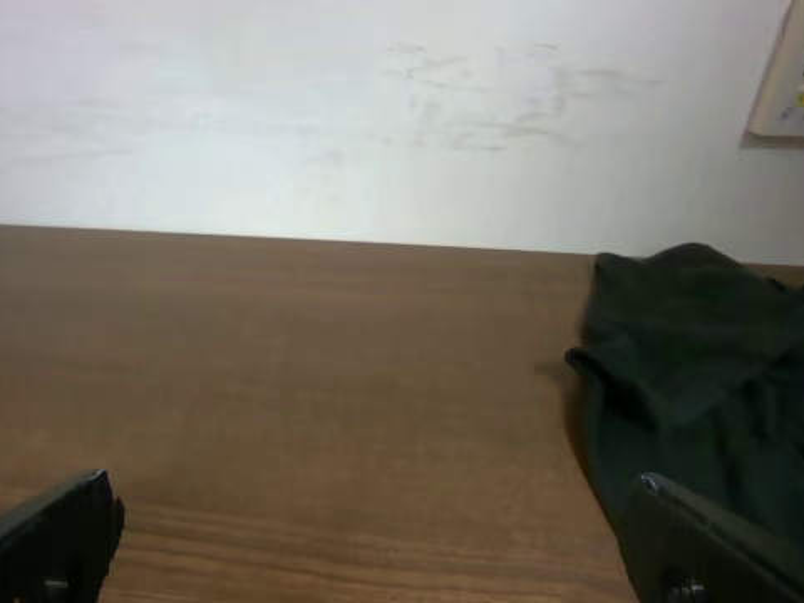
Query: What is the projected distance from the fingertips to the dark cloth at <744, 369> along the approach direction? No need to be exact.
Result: About 28 cm
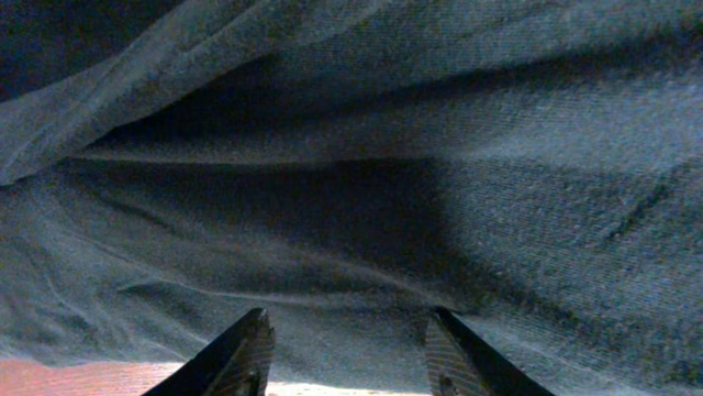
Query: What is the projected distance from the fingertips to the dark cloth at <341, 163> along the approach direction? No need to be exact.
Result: About 2 cm
